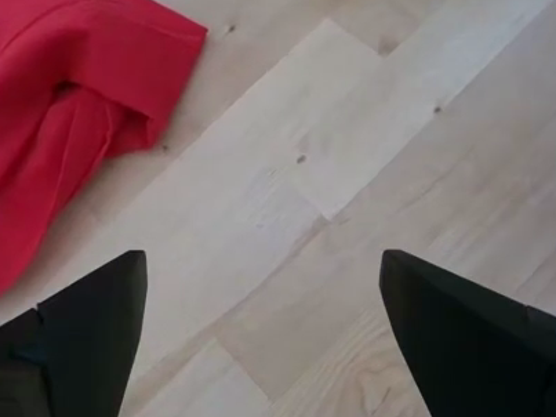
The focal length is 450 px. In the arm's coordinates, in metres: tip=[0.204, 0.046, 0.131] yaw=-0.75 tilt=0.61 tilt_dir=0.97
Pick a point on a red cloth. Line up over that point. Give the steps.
Red cloth: at (8, 123)
Going straight down, the gripper lands at: (274, 295)
Gap right in the picture ≈ -0.154 m
Gap up in the picture ≈ 0.101 m
Picture right, in the arm's axes = (cos(yaw), sin(yaw)) = (cos(-0.75), sin(-0.75)) = (0.732, -0.682)
Picture up, in the arm's axes = (-sin(yaw), cos(yaw)) = (0.682, 0.732)
Move = gap right * picture right + gap up * picture up = -0.154 * (0.732, -0.682) + 0.101 * (0.682, 0.732) = (-0.044, 0.179) m
New position = tip + move = (0.204, 0.046) + (-0.044, 0.179) = (0.160, 0.225) m
Distance to move = sqrt((-0.044)^2 + 0.179^2) = 0.184 m
Lined up before the move (within 0.02 m)? 0.184 >= 0.02, so no
